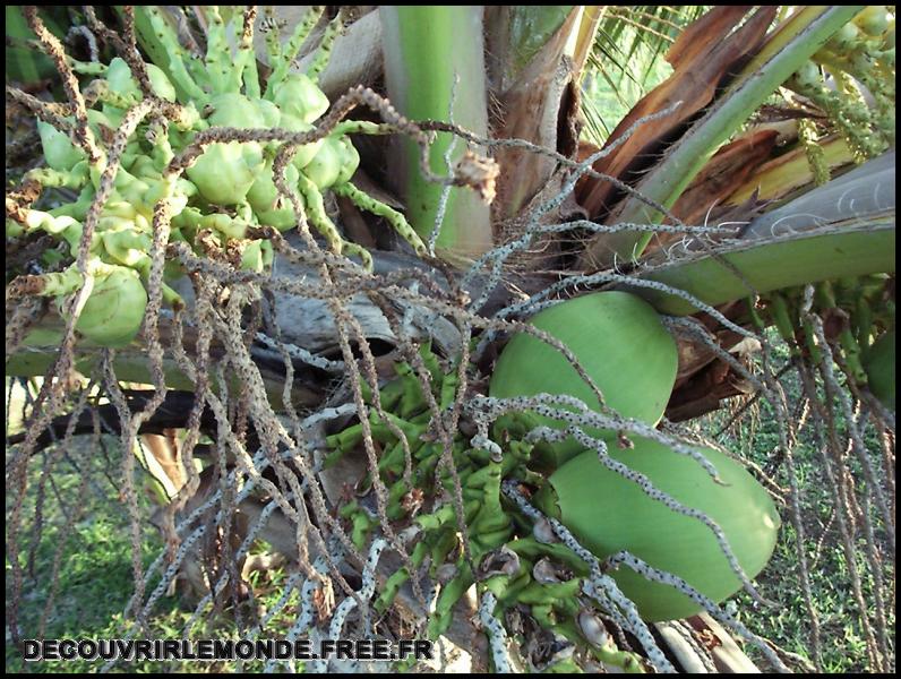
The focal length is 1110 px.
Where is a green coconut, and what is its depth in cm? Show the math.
Location: (662, 527)
Edge pixels: (542, 489), (771, 550)
Size in the image = √((771 - 542)² + (550 - 489)²) = 237 px
Actual size ≈ 22.0 cm
Distance from the camera = focal length × actual size / size in the image = 1110 × 22.0 / 237 = 103.0 cm
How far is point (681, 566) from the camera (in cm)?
101.9
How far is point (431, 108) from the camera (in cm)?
117.8
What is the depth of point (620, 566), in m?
1.02
